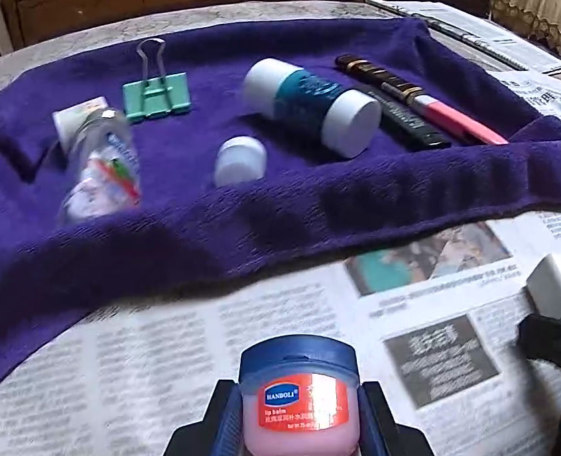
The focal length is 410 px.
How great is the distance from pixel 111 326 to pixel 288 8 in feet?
1.53

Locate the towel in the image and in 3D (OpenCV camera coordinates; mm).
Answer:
[238, 221], at (-15, -3, 150)

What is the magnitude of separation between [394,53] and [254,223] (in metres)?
0.26

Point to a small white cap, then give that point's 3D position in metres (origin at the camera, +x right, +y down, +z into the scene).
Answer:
(241, 159), at (-0.018, -0.031, 0.183)

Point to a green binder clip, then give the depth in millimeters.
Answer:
(156,95), 247 millimeters

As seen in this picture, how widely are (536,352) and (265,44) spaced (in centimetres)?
28.9

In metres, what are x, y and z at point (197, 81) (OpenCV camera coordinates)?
(-0.061, -0.110, 0.288)

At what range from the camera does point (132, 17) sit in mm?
1711

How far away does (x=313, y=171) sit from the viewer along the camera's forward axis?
15.8 cm

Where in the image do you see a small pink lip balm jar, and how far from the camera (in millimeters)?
(301,409), 100 millimeters

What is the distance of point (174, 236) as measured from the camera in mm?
142

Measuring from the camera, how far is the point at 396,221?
0.18m

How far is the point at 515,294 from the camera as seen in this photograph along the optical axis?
165 mm

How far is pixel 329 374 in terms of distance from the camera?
0.351 feet

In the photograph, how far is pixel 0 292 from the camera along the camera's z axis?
0.13m

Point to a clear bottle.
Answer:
(102, 171)

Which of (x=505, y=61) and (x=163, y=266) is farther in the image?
(x=505, y=61)

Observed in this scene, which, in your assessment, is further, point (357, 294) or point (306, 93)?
point (306, 93)

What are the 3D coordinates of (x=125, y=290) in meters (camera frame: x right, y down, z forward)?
(-0.061, 0.023, 0.150)

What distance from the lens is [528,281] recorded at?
16.3 centimetres

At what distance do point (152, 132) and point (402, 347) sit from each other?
18.6 cm
